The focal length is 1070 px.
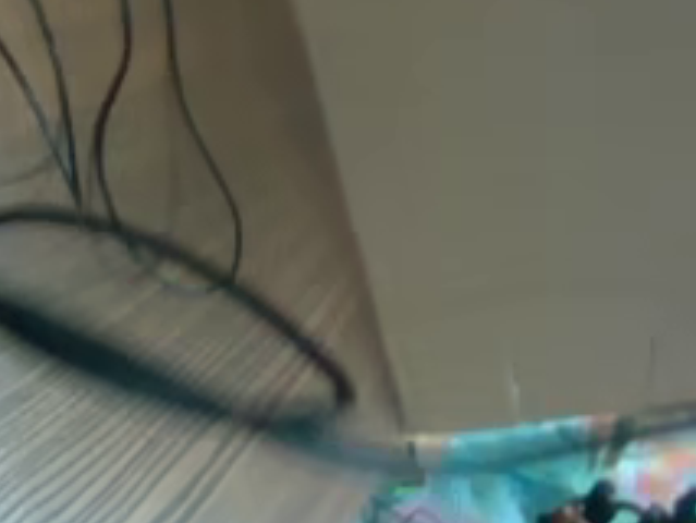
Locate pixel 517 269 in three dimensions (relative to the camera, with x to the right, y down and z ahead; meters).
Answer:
(0.141, 0.006, 0.965)

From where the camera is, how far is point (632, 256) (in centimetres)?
93.2

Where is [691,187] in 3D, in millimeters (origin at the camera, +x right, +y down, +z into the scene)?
(263, -60, 901)

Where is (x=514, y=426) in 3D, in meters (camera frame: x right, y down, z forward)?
(0.143, 0.147, 1.014)

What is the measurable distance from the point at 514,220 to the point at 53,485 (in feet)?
1.76

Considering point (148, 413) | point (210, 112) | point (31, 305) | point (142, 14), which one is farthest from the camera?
point (210, 112)

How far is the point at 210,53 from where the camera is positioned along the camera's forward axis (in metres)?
0.77

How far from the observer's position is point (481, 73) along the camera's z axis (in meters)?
0.92

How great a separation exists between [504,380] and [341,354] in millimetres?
166

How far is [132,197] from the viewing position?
2.089ft

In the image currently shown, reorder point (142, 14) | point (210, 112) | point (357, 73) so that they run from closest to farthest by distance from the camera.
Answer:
point (142, 14) < point (210, 112) < point (357, 73)

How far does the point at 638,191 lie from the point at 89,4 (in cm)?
49.1

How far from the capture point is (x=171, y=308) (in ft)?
2.17

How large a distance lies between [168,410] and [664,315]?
1.540ft

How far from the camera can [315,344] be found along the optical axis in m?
0.87

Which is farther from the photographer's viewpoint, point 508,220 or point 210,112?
point 508,220

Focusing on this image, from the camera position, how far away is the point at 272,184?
0.84 m

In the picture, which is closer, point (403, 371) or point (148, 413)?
point (148, 413)

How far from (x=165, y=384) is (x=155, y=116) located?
0.569 feet

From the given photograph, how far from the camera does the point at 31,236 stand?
21.03 inches

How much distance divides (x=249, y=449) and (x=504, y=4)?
422mm

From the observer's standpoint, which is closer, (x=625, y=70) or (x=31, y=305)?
(x=31, y=305)

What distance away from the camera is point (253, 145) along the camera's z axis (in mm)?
818
